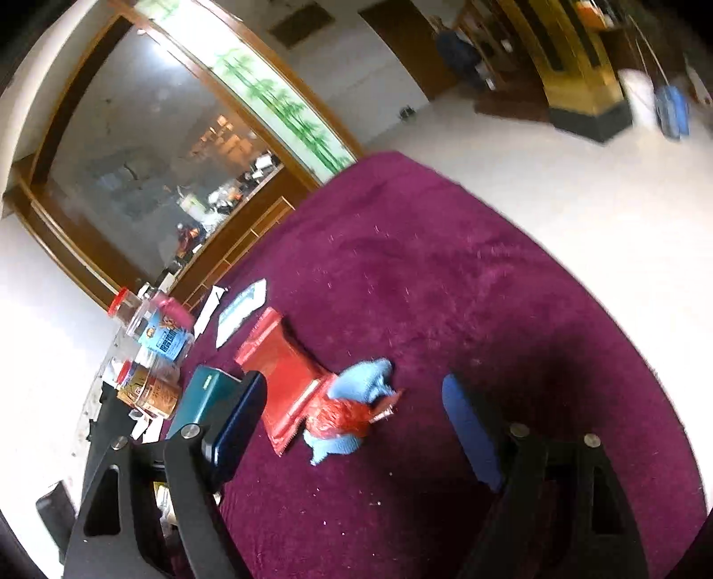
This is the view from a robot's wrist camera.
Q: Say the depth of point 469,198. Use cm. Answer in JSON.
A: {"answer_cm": 25.2}
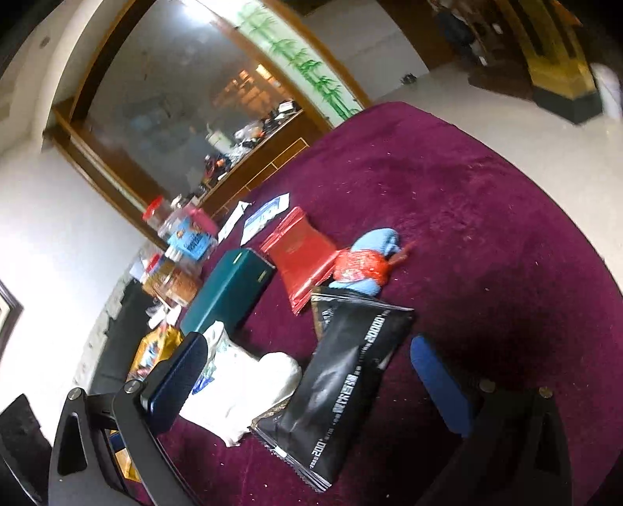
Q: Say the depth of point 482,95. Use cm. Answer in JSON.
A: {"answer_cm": 157.2}
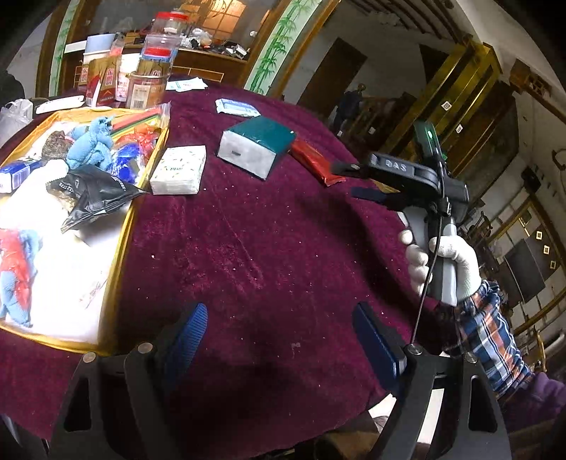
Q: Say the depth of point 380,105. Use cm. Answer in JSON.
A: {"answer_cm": 268.6}
